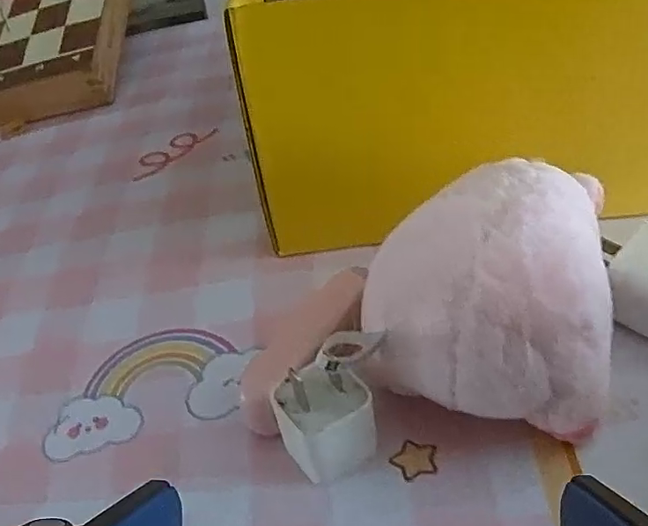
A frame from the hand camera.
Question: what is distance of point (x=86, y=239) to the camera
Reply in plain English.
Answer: Close to 13.0 inches.

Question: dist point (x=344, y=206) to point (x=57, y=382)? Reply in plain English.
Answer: Around 5.6 inches, point to point.

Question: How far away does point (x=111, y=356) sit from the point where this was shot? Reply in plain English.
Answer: It's 10.3 inches away.

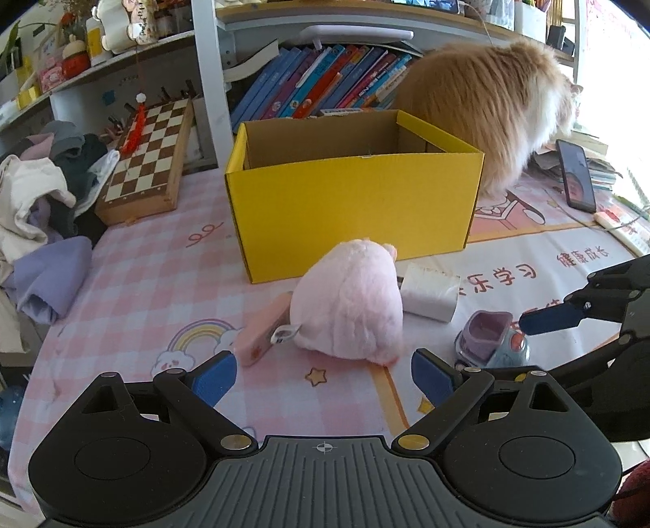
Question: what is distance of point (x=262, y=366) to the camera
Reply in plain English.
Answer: Close to 8.8 inches.

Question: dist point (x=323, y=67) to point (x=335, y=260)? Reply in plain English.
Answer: Around 21.3 inches, point to point.

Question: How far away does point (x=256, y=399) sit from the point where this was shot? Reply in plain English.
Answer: It's 8.0 inches away.

